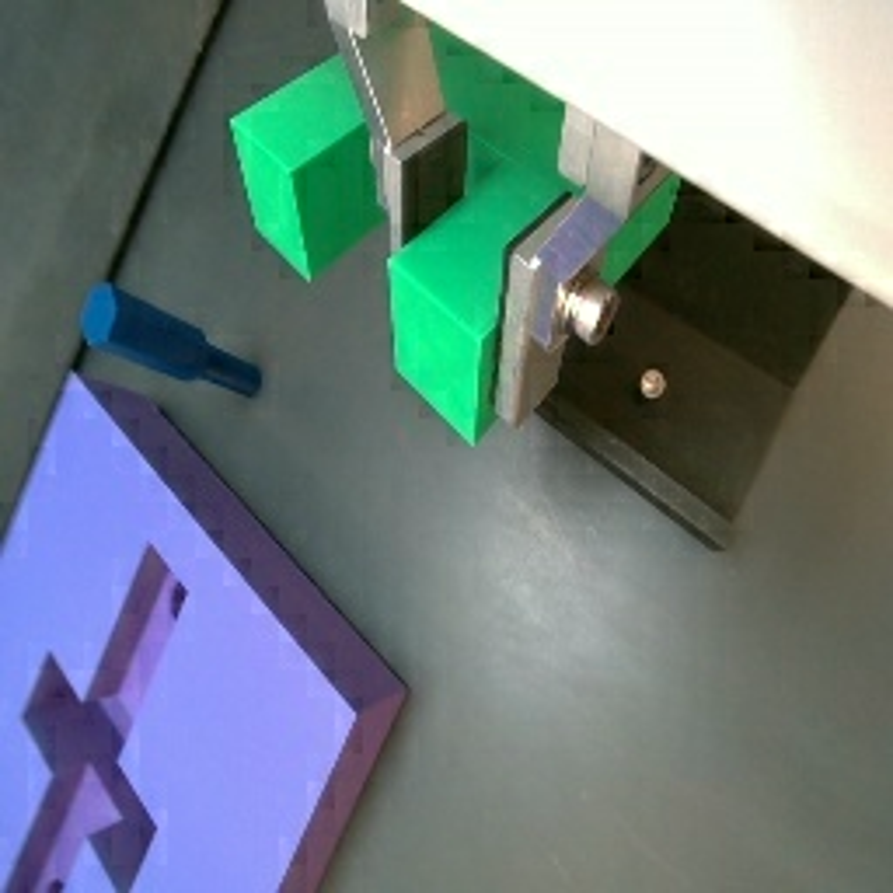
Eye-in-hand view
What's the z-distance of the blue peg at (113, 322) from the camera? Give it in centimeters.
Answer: Around 23.6 centimeters
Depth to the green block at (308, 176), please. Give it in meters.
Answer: Around 0.165 meters
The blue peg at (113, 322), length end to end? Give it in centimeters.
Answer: Around 9.8 centimeters
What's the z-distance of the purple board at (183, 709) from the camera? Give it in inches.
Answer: Around 10.1 inches
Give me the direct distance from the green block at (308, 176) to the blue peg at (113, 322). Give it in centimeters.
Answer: Around 12.6 centimeters
